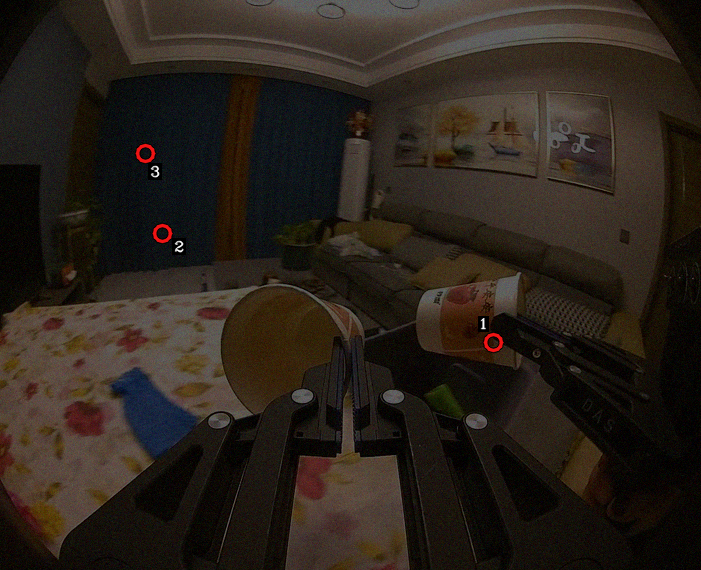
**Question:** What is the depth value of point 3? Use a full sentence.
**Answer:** The distance between the lens and point 3 is 2.07 m.

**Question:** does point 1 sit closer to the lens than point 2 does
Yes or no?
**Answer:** Yes.

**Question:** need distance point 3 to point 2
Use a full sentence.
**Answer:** Between point 3 and point 2, the distance is 0.96 m.

